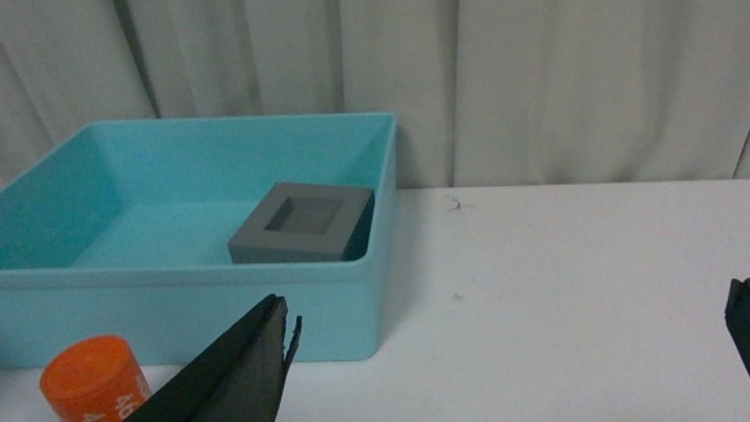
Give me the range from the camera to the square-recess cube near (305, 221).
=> 454 mm or so.
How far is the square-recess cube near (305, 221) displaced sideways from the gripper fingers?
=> Maybe 122 mm to the left.
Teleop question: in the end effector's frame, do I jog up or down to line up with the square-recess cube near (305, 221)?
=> Go down.
